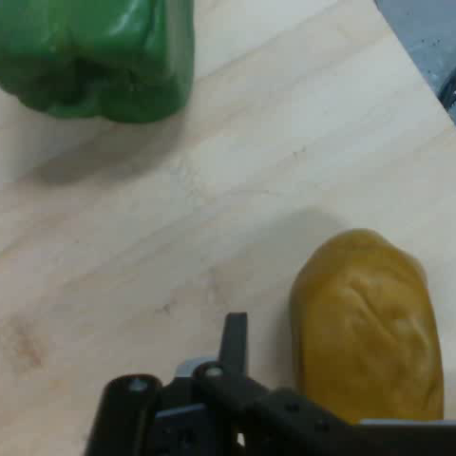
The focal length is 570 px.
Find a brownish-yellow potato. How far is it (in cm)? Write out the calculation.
Pixel: (368, 353)
Opposite edges: (292, 331), (434, 322)
Apparent span = sqrt((434 - 292)^2 + (331 - 322)^2) = 142 px
True span ≈ 4.6 cm
Depth = focal length * true span / apparent span = 570 * 4.6 / 142 = 18.5 cm
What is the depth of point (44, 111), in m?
0.216
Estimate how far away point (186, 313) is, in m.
0.232
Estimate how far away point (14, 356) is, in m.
0.226
